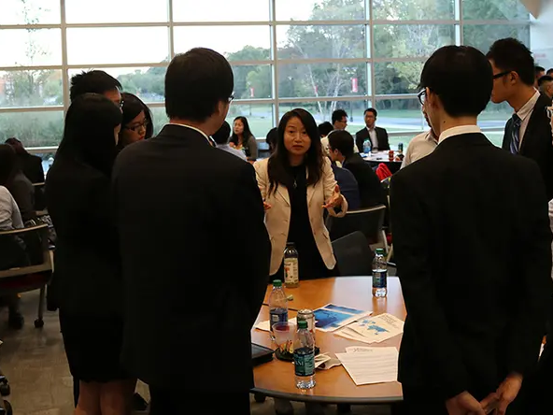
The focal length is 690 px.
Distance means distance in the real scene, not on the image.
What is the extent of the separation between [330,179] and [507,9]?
10.8 m

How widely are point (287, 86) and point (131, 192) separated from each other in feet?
35.5

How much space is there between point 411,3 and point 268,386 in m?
11.7

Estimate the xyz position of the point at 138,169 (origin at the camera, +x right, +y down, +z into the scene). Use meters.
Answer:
(-0.35, -0.10, 1.75)

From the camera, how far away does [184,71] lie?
5.79 feet

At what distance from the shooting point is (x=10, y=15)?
11.4 metres

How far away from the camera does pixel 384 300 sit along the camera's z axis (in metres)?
2.98

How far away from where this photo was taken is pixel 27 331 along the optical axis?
16.7 ft

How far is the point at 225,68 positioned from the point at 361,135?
368 inches

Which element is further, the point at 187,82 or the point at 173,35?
the point at 173,35

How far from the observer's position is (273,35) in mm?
12157

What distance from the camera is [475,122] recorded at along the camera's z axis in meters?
1.64

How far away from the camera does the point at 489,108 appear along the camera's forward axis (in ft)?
45.4

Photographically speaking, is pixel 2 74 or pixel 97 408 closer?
pixel 97 408

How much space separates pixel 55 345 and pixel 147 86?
306 inches

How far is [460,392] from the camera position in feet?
5.15

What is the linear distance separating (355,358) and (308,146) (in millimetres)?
1652

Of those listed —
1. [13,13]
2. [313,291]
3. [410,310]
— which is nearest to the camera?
[410,310]

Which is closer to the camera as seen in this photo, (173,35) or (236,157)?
(236,157)

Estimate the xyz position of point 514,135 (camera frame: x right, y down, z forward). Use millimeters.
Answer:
(1157, -352, 3359)

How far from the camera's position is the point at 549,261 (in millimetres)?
1687

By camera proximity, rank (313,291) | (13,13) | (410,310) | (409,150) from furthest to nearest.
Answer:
1. (13,13)
2. (409,150)
3. (313,291)
4. (410,310)

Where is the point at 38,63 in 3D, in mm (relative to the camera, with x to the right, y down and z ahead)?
(-3953, -2400, 11522)
